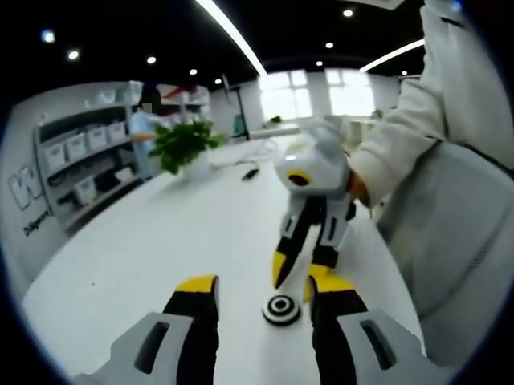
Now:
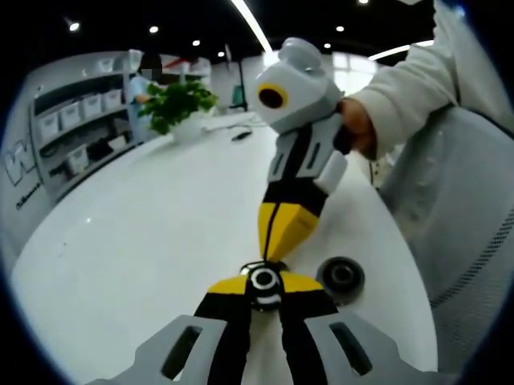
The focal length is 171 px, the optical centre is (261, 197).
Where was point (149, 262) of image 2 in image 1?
hidden
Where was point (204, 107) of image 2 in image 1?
[211, 146]
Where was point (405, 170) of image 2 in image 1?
[399, 204]
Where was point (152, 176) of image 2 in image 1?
[172, 219]
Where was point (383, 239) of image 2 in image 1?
[378, 269]
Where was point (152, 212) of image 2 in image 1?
[183, 259]
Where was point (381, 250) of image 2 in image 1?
[377, 279]
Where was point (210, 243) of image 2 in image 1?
[242, 286]
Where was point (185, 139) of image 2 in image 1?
[194, 176]
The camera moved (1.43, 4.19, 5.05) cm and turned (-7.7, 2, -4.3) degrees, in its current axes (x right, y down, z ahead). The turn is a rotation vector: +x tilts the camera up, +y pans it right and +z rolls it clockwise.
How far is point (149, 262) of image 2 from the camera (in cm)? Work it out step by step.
Same point in image 1: hidden, so can't triangulate
Depth ≈ 15.7 cm
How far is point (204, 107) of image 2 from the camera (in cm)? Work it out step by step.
Same point in image 1: (211, 146)
Lens distortion: too large to triangulate
Depth ≈ 64.1 cm
